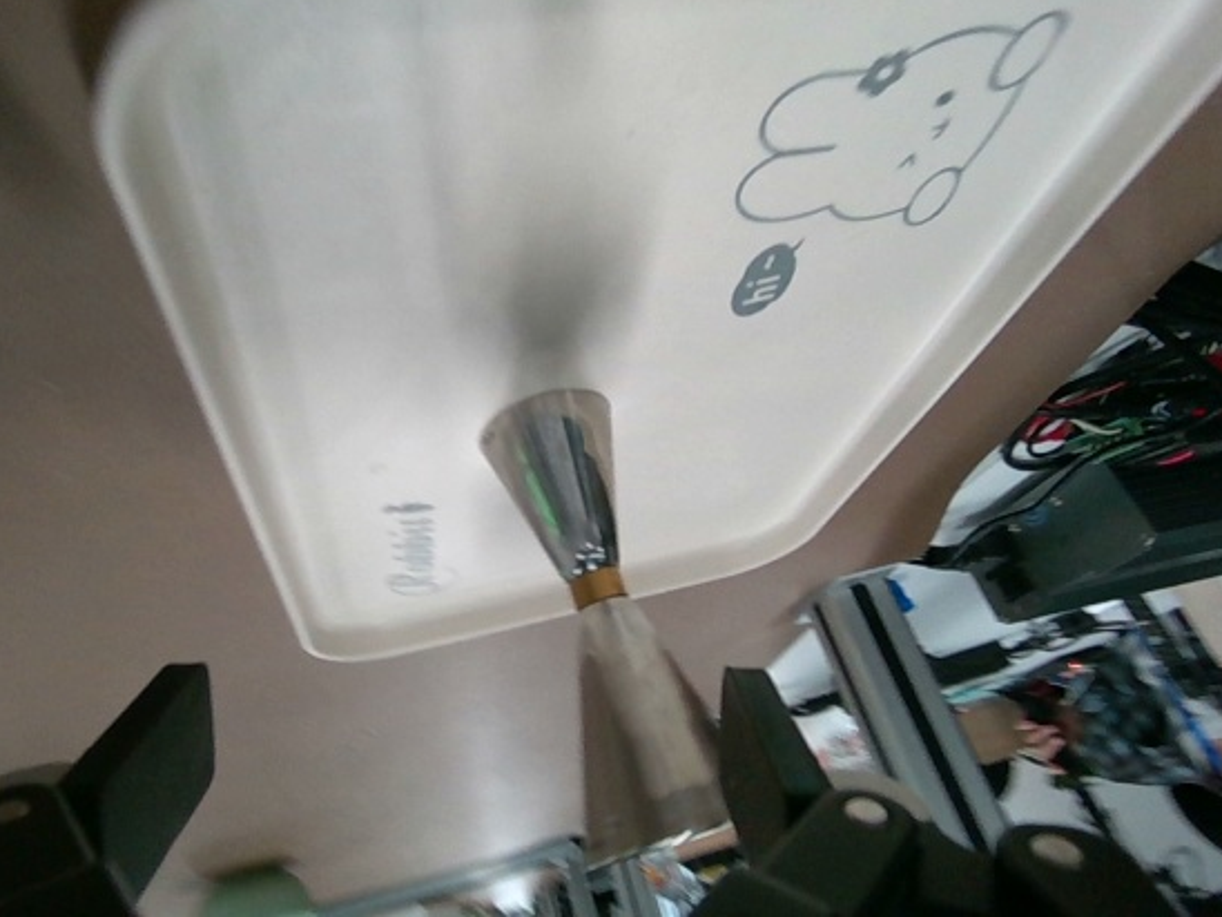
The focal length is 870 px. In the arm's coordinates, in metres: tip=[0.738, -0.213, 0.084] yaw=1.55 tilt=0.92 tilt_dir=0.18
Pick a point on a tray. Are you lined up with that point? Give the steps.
Tray: at (360, 181)
Spot straight below the gripper: (381, 364)
Error right in the picture ≈ 0.005 m, ignoring height (the point only appears left of the landing spot because of the viewpoint)
Error up in the picture ≈ 0.060 m
Picture right, in the arm's axes = (cos(yaw), sin(yaw)) = (cos(1.55), sin(1.55)) = (0.021, 1.000)
Picture up, in the arm's axes = (-sin(yaw), cos(yaw)) = (-1.000, 0.021)
Move = error right × picture right + error up × picture up = 0.005 × (0.021, 1.000) + 0.060 × (-1.000, 0.021) = (-0.060, 0.006) m
Target = tip + move = (0.738, -0.213) + (-0.060, 0.006) = (0.678, -0.207) m
Distance to move = √((-0.060)² + 0.006²) = 0.060 m
Lined up (within 0.02 m)? 0.060 ≥ 0.02, so no
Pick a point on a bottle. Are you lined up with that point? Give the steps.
Bottle: at (563, 489)
Spot straight below the gripper: (381, 364)
Error right in the picture ≈ 0.039 m
Error up in the picture ≈ -0.036 m
Picture right, in the arm's axes = (cos(yaw), sin(yaw)) = (cos(1.55), sin(1.55)) = (0.021, 1.000)
Picture up, in the arm's axes = (-sin(yaw), cos(yaw)) = (-1.000, 0.021)
Move = error right × picture right + error up × picture up = 0.039 × (0.021, 1.000) + (-0.036) × (-1.000, 0.021) = (0.037, 0.038) m
Target = tip + move = (0.738, -0.213) + (0.037, 0.038) = (0.775, -0.175) m
Distance to move = √(0.037² + 0.038²) = 0.053 m
Lined up (within 0.02 m)? 0.053 ≥ 0.02, so no
